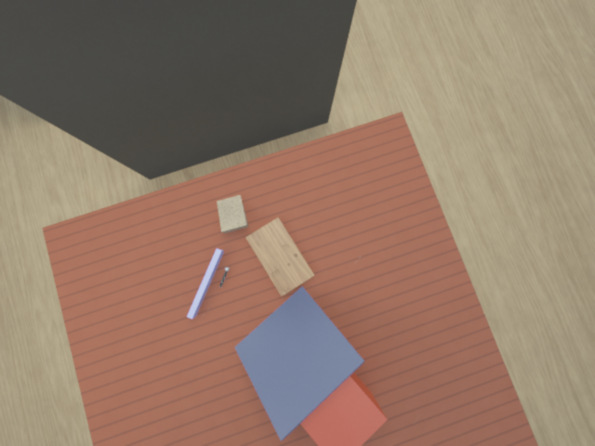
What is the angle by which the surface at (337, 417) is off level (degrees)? 0 deg.
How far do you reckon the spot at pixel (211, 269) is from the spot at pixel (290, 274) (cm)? 15.3 centimeters.
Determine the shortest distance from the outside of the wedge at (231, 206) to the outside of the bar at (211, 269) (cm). 3.4 centimeters.
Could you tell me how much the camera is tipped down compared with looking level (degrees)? 83 deg.
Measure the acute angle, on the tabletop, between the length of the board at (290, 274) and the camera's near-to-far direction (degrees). 36 deg.
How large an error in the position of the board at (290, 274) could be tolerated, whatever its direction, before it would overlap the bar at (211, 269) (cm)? 5.2 centimeters.
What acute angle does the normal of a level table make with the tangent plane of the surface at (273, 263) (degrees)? 90 deg.
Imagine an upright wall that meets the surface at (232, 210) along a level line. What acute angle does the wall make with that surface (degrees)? 68 deg.
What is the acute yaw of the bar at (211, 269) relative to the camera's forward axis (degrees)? 18 deg.
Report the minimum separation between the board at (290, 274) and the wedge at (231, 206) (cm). 1.7 centimeters.
